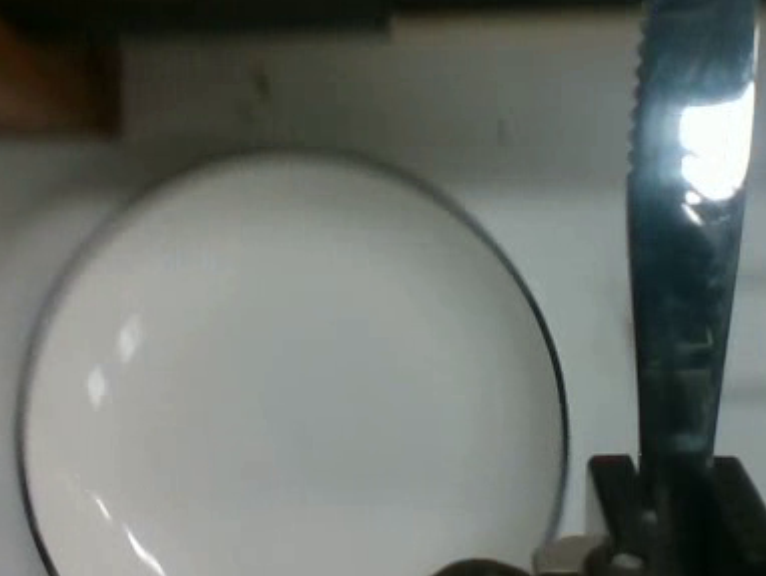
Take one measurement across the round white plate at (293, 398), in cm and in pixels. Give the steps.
True size ≈ 17.6 cm
Edge pixels: (35, 528), (522, 286)
Apparent size = √((522 − 35)² + (528 − 286)²) = 544 px
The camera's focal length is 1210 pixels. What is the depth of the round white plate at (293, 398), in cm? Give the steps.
Depth = focal length × true size ÷ apparent size = 1210 × 17.6 ÷ 544 = 39.1 cm
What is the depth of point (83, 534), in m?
0.400
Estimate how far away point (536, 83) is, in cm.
41.2
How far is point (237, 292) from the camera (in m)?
0.409
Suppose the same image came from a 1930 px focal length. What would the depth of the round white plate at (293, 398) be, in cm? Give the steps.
Depth = focal length × true size ÷ apparent size = 1930 × 17.6 ÷ 544 = 62.4 cm
